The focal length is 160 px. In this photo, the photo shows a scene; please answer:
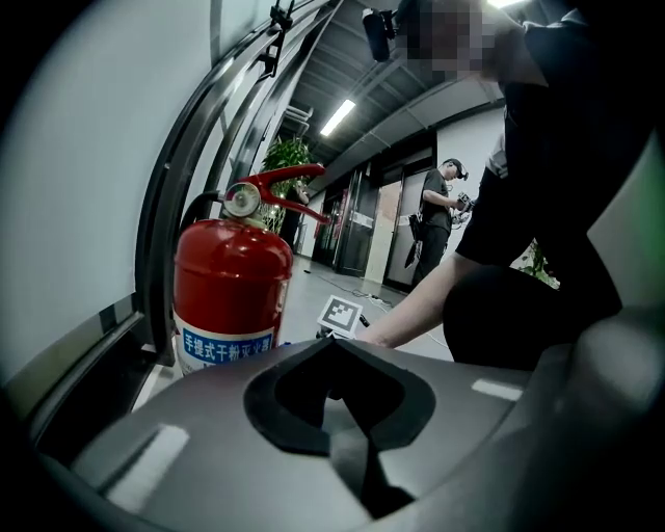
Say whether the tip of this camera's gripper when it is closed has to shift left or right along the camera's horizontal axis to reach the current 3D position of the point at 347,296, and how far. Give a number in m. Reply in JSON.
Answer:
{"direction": "right", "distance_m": 0.150}

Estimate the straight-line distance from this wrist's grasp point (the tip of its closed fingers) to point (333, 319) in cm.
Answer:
14.8

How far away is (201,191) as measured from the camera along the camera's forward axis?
1.593 feet

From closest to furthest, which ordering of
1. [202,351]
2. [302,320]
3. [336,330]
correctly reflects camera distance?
[202,351] < [336,330] < [302,320]

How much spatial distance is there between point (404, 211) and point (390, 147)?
1500 mm

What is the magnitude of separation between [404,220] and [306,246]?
10.399 feet

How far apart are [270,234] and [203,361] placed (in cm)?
14.1

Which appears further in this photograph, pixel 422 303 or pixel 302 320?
pixel 302 320

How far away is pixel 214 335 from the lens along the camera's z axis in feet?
0.35

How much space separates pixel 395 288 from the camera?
294.4 cm

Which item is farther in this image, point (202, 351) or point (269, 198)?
point (269, 198)

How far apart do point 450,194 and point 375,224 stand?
198.8 cm

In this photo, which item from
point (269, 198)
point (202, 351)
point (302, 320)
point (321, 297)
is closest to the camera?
point (202, 351)

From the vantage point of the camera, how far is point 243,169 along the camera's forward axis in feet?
3.32

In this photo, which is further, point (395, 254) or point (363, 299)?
point (395, 254)

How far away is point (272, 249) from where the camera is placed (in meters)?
0.14

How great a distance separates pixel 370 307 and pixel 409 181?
3.00m

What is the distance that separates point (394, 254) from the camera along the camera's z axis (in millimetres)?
3125

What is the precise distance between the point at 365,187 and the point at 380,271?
7.058 ft

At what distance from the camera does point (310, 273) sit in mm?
2627

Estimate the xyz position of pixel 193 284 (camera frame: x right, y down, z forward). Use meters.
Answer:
(-0.112, 0.016, 0.102)

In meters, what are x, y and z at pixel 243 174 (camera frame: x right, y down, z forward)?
(-0.689, -0.698, 1.021)

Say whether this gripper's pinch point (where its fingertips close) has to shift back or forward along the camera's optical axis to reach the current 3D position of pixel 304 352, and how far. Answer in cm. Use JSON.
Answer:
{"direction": "back", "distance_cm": 2.6}

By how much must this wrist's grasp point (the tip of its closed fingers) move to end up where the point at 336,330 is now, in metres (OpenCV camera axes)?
(-0.003, 0.053, 0.128)

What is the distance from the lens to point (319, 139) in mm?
3427

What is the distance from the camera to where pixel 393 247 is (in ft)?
10.39

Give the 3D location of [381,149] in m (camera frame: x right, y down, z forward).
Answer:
(1.107, -2.595, 2.984)
